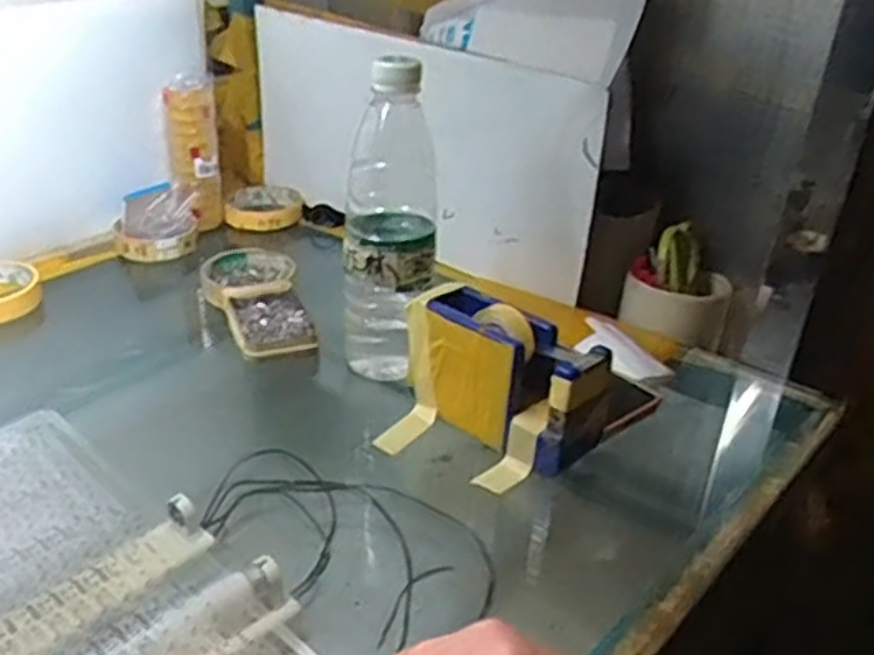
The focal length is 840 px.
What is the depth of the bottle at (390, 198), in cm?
59.2
